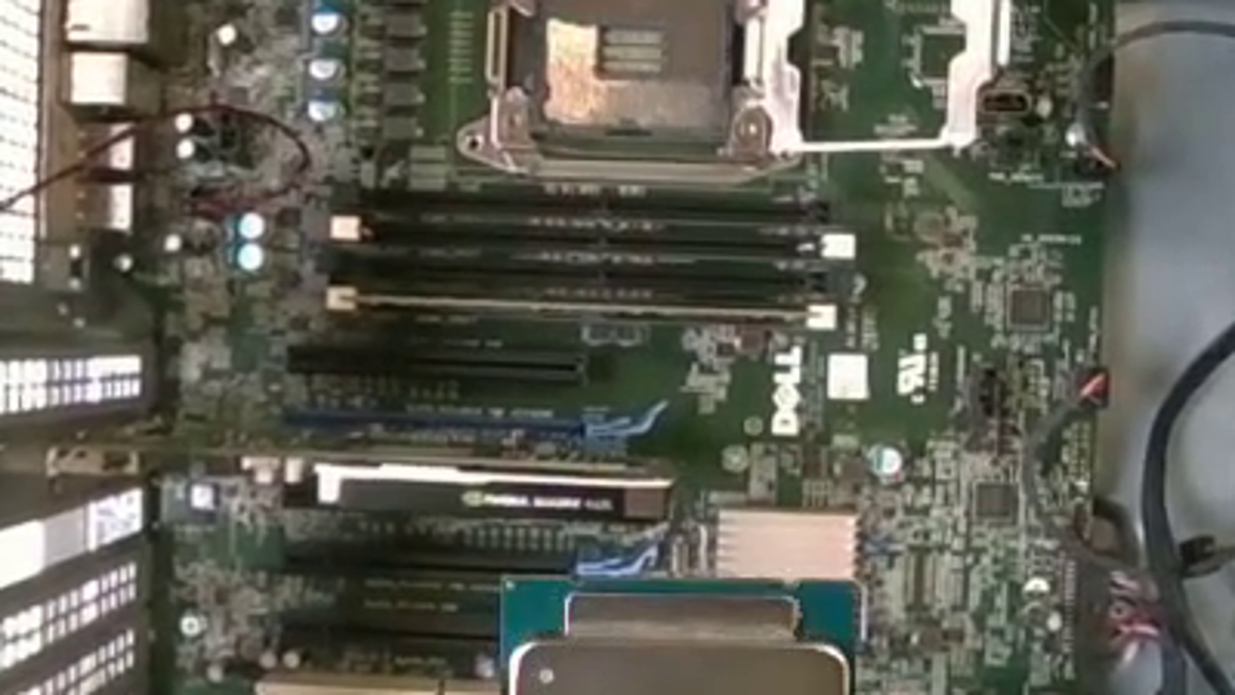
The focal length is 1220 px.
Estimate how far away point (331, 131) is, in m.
0.369
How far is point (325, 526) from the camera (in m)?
0.375
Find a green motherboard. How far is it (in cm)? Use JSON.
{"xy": [625, 211], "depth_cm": 36.5}
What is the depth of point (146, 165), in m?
0.367
